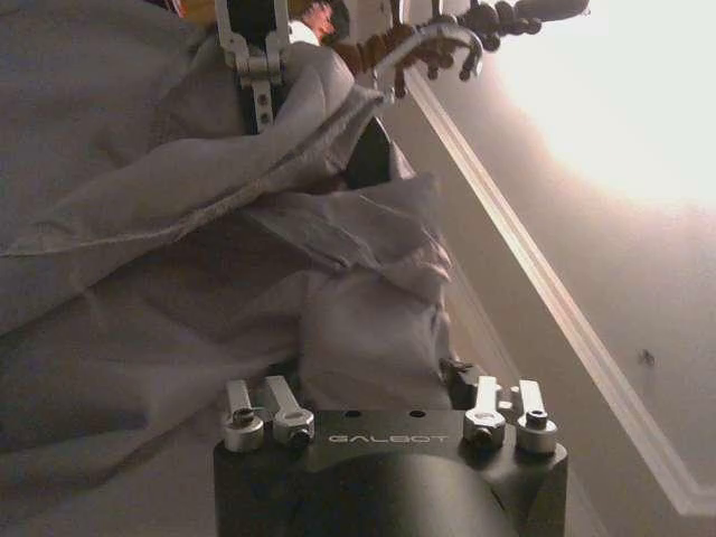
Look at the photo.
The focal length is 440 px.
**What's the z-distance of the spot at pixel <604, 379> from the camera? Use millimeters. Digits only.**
1890

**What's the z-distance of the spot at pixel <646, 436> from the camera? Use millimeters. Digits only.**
1796

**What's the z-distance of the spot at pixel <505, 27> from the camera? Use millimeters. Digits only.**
959

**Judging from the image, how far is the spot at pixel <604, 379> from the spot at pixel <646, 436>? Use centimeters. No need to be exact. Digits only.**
26

